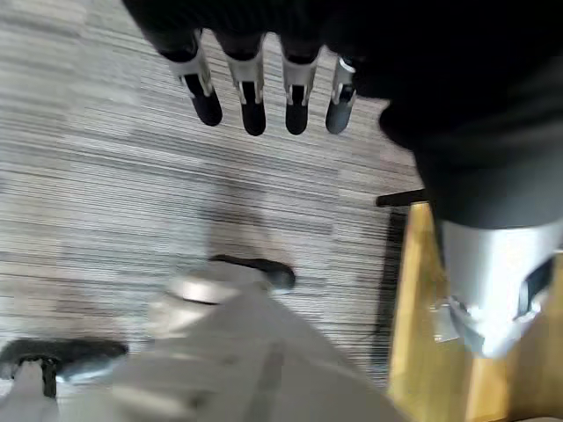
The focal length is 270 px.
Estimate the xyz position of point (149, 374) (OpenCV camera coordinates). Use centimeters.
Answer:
(-8.0, 8.5, 16.0)

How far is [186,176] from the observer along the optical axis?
0.560m

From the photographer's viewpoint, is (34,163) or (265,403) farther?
(34,163)

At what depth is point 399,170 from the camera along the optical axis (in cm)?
71.3

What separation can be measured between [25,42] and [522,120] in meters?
0.736

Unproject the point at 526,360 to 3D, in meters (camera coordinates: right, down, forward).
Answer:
(0.373, 0.208, 0.429)

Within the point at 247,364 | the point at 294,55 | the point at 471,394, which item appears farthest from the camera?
the point at 471,394

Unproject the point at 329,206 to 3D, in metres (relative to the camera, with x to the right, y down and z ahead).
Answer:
(0.099, -0.050, 0.653)

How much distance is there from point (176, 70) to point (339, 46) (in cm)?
8.4

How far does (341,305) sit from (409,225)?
243mm

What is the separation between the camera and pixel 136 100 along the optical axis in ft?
1.745

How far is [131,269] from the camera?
0.531m

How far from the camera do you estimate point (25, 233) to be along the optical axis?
487 mm

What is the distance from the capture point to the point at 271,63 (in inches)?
24.16

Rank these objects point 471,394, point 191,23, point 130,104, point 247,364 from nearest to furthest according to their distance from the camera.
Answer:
point 191,23
point 247,364
point 471,394
point 130,104

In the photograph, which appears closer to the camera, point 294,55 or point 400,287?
point 294,55

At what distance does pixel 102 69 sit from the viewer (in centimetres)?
51.4

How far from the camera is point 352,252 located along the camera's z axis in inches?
26.40

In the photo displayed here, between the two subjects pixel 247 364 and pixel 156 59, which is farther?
pixel 156 59

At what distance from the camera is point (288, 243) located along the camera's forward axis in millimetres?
622

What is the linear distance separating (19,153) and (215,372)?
582mm

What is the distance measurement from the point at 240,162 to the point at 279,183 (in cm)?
9.6

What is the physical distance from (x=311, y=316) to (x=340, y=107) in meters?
0.559
